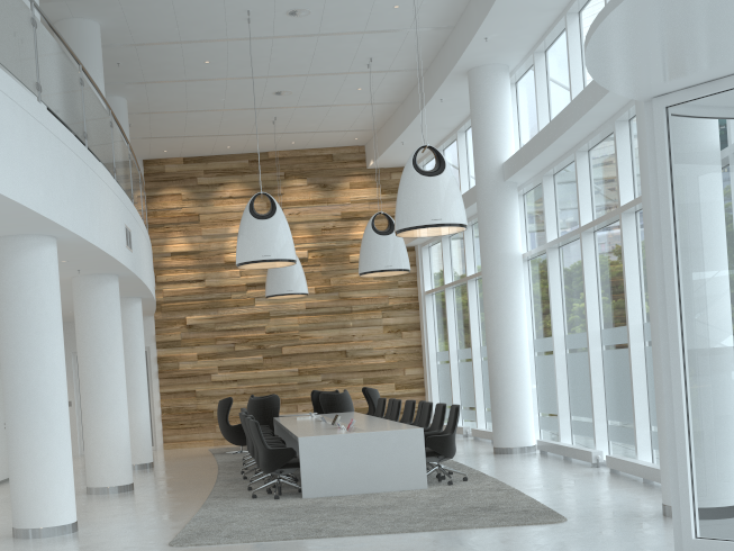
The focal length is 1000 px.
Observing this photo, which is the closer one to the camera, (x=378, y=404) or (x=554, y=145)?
(x=554, y=145)

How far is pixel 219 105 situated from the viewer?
19205 millimetres

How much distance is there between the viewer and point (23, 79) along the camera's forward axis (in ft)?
29.7

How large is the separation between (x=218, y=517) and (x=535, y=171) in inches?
307

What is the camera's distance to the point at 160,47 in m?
15.7

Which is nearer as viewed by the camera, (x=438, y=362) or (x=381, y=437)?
(x=381, y=437)

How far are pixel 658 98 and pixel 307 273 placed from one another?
16692 millimetres

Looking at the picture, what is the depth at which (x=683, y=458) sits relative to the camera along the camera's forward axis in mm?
6647

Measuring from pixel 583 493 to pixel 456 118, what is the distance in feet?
34.2

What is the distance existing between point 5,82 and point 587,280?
27.0 feet

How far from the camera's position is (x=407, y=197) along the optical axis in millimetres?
12050

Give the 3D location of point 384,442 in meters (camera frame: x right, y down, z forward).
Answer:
(0.22, 1.98, 11.76)

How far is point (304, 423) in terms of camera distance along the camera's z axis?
15.1 m

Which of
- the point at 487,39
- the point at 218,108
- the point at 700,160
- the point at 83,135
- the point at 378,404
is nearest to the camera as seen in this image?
the point at 700,160

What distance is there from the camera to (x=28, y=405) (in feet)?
32.3

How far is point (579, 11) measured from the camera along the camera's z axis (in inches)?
555

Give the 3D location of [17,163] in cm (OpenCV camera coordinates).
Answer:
(-299, -96, 848)

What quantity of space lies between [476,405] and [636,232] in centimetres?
825

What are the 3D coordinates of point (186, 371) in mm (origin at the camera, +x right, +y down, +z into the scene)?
(-4162, 2198, 22641)

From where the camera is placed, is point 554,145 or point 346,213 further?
point 346,213

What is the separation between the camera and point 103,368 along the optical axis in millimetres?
13727

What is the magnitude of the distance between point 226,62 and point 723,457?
12.2m

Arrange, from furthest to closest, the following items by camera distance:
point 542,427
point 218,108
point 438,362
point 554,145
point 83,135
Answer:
point 438,362
point 218,108
point 542,427
point 554,145
point 83,135
